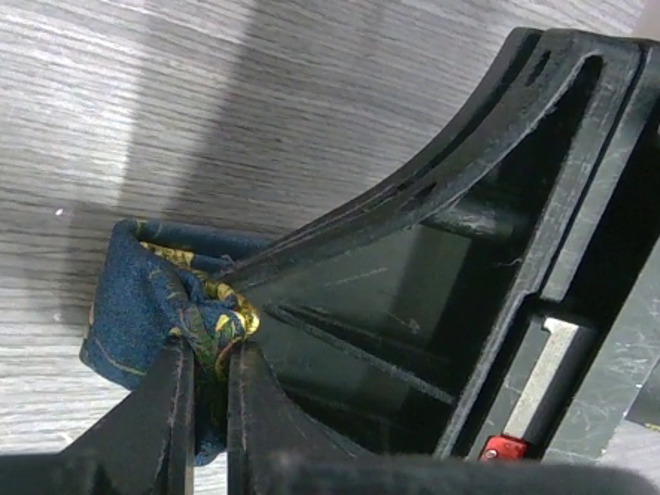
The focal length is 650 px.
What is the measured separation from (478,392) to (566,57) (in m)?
0.068

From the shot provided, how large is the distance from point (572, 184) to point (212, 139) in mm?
96

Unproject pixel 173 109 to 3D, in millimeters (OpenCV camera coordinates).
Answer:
(-42, -37, 171)

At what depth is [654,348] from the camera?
0.128 meters

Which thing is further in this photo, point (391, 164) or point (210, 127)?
point (391, 164)

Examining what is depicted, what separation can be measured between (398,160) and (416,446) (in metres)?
0.107

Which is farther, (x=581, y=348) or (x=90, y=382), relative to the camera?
(x=90, y=382)

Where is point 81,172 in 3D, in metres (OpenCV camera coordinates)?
(-0.064, -0.020, 0.160)

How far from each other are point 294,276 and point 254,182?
52 millimetres

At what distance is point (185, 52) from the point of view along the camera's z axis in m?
0.168

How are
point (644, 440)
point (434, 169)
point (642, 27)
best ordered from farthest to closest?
1. point (644, 440)
2. point (642, 27)
3. point (434, 169)

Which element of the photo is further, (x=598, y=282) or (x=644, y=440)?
(x=644, y=440)

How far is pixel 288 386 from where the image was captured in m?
0.163

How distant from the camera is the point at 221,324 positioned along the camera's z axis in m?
0.134

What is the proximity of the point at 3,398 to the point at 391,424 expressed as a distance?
10.5 cm

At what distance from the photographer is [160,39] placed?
0.162 meters

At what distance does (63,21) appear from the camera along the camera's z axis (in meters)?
0.146

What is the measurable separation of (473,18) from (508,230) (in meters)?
0.118

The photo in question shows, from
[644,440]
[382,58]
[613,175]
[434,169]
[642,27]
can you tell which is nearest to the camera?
[613,175]

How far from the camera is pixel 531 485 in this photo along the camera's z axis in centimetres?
3.5

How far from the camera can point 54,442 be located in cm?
18.0

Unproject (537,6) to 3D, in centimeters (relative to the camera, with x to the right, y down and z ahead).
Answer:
(7.2, -8.5, 24.7)

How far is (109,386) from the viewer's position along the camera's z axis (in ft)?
0.611
